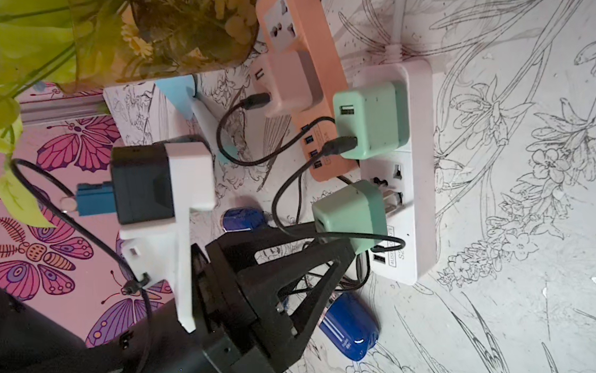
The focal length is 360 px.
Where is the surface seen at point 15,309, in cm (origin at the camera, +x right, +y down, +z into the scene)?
(-12.1, 5.0, 17.0)

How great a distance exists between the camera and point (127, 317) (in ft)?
2.59

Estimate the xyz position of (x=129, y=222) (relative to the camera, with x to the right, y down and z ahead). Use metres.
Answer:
(-0.080, 0.016, 0.184)

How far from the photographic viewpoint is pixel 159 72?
35.8 cm

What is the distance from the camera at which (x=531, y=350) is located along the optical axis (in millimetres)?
243

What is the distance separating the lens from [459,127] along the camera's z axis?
0.24 metres

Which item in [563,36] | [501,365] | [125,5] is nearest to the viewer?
[563,36]

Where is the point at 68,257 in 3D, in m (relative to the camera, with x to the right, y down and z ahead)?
(-0.455, 0.136, 0.779)

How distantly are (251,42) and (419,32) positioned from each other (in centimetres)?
19.8

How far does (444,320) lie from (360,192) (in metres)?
0.15

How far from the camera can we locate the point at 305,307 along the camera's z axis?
0.23 metres

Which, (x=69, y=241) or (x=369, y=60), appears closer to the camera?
(x=369, y=60)

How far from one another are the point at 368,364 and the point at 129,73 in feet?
1.20

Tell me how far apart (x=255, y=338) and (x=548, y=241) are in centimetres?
19.4

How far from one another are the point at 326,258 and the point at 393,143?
8.2cm

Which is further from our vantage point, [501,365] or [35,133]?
[35,133]

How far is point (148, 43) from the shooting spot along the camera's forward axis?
1.049 ft

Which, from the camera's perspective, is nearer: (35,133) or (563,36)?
(563,36)

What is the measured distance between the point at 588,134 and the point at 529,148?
0.03 meters

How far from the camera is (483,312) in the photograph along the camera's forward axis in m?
0.27

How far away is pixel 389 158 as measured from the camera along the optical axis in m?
0.26

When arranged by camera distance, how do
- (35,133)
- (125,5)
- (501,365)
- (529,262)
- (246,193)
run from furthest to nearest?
(35,133)
(246,193)
(125,5)
(501,365)
(529,262)

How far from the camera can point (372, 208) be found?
0.785 feet
